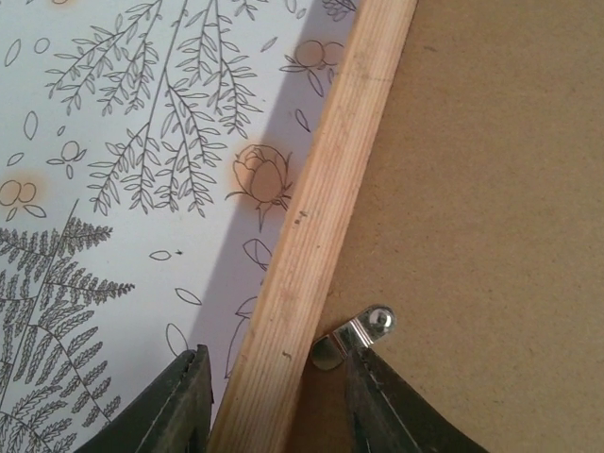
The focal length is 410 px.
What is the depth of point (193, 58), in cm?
13.9
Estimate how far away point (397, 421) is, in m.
0.060
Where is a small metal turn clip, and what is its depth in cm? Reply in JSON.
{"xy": [367, 327], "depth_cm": 10.8}
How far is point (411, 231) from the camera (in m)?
0.113
